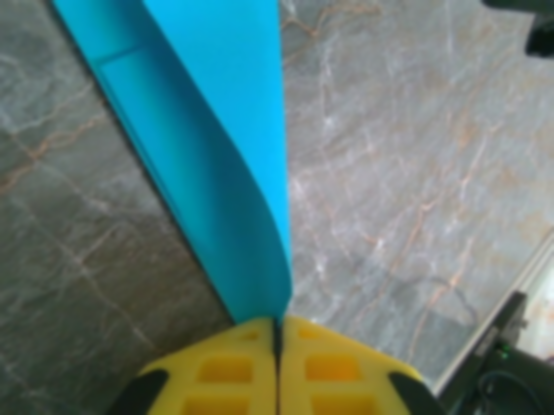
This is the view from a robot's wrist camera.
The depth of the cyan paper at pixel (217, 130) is 6.8 centimeters.
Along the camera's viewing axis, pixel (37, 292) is 5.9 centimeters out.
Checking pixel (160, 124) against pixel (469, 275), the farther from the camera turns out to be pixel (469, 275).
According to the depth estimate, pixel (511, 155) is 22.9 centimeters from the camera.
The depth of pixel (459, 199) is 18.3 centimeters.
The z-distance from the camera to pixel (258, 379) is 6.1 centimeters.
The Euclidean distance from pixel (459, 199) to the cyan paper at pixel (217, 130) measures 16.1 centimeters.
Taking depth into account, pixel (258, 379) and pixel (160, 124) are 5.0 centimeters apart.
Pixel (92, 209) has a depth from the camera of 6.1 centimeters.
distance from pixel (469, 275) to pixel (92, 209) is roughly 23.9 centimeters
